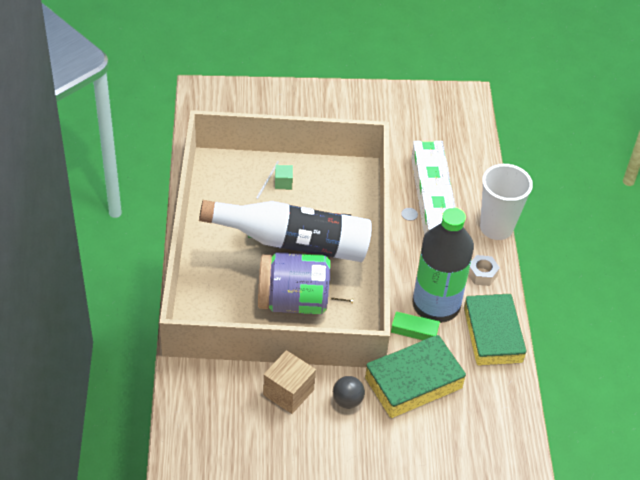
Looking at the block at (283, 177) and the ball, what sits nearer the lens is the ball.
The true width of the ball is 4 centimeters.
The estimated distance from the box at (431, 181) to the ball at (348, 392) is 40 centimeters.
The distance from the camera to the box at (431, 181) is 185 centimeters.
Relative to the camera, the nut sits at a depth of 179 centimeters.
